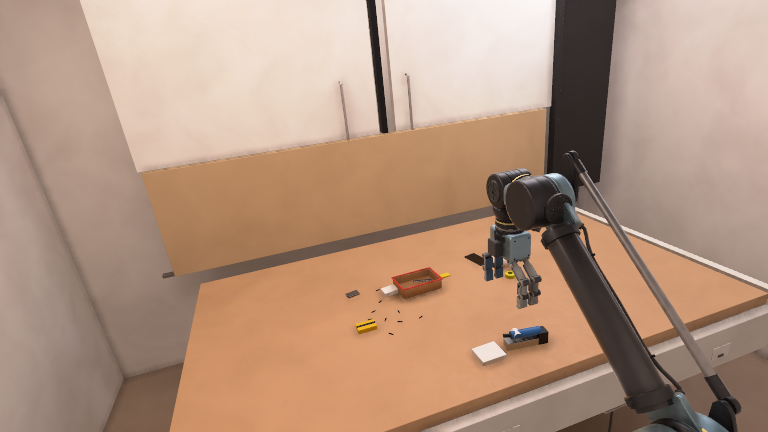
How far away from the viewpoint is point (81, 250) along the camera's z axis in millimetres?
2471

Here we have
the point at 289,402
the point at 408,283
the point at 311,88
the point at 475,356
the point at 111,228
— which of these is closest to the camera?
the point at 289,402

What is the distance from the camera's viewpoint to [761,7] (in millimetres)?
2068

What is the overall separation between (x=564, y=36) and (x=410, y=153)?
1.245 metres

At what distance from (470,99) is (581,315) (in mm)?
1492

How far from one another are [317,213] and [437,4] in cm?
138.7

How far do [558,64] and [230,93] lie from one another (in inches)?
79.74

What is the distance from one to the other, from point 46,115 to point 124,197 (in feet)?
1.866

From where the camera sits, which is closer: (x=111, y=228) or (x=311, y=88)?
(x=311, y=88)

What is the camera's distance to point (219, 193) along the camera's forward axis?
7.230ft

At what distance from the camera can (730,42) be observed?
223.0 cm

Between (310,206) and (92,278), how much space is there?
1478 millimetres

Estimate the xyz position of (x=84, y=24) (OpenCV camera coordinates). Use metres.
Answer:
(-1.584, -1.013, 2.135)

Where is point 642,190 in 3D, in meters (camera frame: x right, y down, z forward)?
(1.887, -0.186, 2.948)

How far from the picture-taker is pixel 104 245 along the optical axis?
2502 mm

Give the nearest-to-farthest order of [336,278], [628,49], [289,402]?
[289,402] → [336,278] → [628,49]

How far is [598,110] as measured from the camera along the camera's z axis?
2.830 meters

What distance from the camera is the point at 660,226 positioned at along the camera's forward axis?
2.869 metres

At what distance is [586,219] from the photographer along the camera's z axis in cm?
244.3

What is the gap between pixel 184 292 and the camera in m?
2.750

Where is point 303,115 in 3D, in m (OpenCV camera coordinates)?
(-0.451, -0.564, 2.265)

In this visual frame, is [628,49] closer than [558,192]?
No

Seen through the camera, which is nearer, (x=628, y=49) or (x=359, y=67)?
(x=359, y=67)
